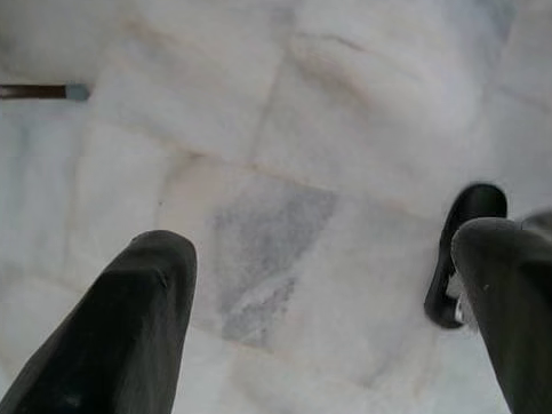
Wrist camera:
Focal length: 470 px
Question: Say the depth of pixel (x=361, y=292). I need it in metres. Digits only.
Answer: 0.624

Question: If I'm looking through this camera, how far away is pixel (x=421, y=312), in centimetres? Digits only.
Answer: 60.6

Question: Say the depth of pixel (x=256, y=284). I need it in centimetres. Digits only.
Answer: 65.7

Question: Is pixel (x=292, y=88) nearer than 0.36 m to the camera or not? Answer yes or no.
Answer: no

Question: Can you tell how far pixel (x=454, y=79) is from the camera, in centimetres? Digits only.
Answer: 59.5

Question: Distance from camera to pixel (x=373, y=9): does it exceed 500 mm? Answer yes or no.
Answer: yes

